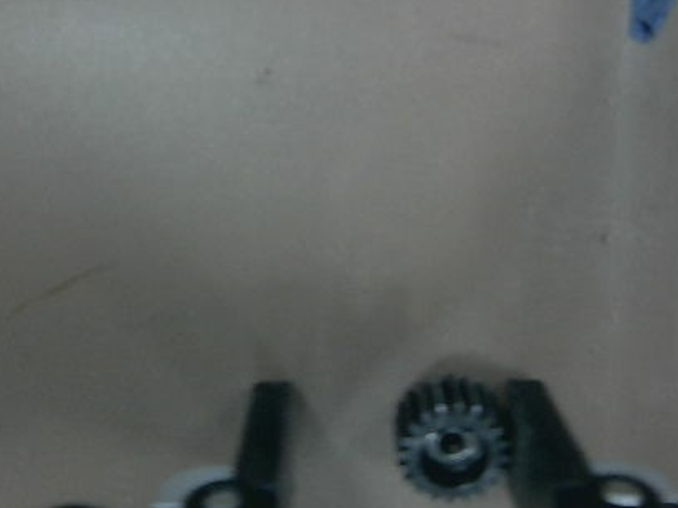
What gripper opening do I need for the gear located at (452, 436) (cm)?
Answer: It's about 2.0 cm across.
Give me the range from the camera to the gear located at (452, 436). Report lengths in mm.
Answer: About 145 mm.
